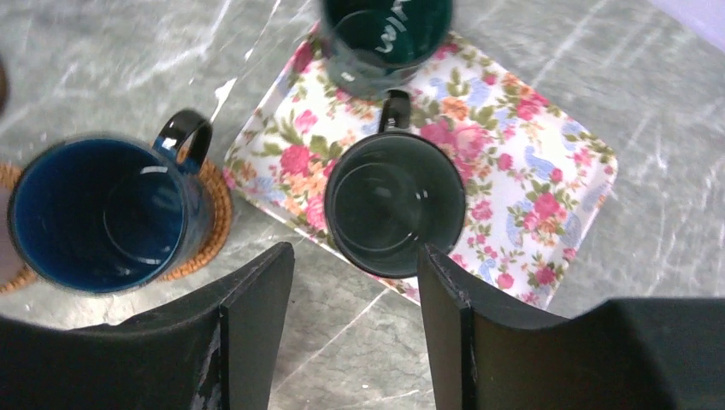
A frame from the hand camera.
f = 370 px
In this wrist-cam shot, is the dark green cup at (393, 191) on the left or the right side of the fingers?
right
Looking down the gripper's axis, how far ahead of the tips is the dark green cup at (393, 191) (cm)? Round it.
around 12cm
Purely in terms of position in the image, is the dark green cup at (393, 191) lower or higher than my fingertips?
higher
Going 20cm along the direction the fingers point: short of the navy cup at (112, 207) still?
no
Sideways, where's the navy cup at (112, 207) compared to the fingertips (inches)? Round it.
left: 7in
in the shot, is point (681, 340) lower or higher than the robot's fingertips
lower
